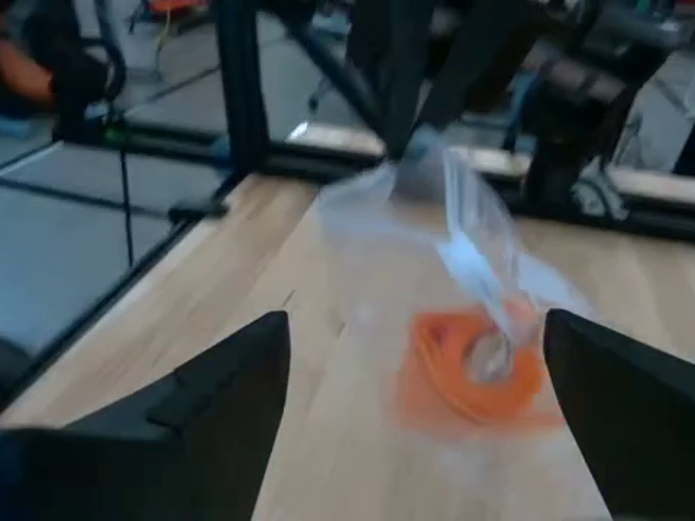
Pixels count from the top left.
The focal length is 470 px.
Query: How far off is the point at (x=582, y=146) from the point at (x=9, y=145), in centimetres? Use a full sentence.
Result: The point at (x=9, y=145) and the point at (x=582, y=146) are 284.5 centimetres apart.
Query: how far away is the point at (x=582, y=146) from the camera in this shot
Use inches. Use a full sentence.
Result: The range from the camera to the point at (x=582, y=146) is 18.1 inches.
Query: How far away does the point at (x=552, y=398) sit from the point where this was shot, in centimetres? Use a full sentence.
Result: The point at (x=552, y=398) is at a depth of 31.6 centimetres.
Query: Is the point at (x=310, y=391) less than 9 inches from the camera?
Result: Nope
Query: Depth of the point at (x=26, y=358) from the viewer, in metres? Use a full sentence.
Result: From the viewpoint of this photo, the point at (x=26, y=358) is 0.338 metres away.
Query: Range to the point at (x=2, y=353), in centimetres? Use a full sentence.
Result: The depth of the point at (x=2, y=353) is 34.0 centimetres.
